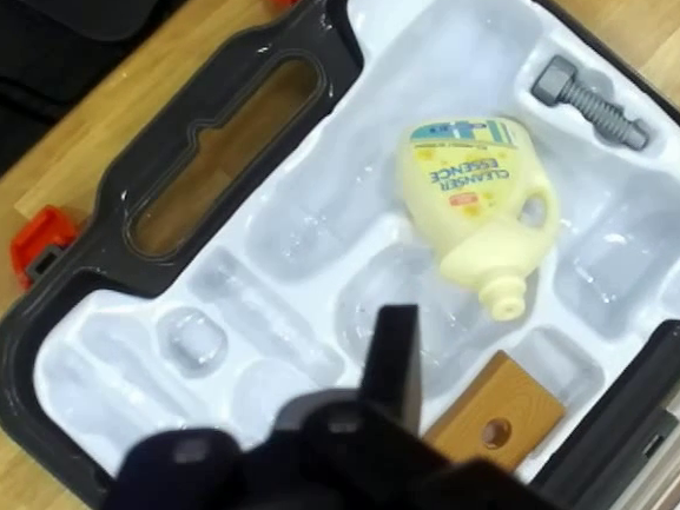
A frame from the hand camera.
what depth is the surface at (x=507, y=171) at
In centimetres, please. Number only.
34
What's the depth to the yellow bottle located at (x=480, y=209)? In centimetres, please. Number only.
32
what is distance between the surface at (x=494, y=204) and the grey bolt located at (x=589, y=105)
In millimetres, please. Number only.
71
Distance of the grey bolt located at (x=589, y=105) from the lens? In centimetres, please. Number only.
35
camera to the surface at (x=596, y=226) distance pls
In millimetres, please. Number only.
359
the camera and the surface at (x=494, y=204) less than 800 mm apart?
Yes.
